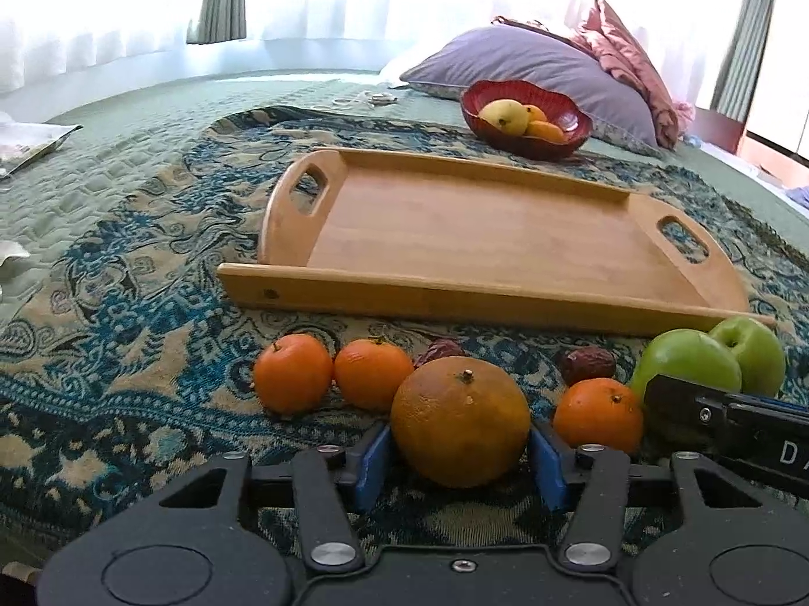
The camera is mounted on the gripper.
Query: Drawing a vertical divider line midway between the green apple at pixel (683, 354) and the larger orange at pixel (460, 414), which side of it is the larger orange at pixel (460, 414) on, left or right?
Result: Left
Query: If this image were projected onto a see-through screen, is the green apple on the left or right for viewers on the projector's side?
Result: Right
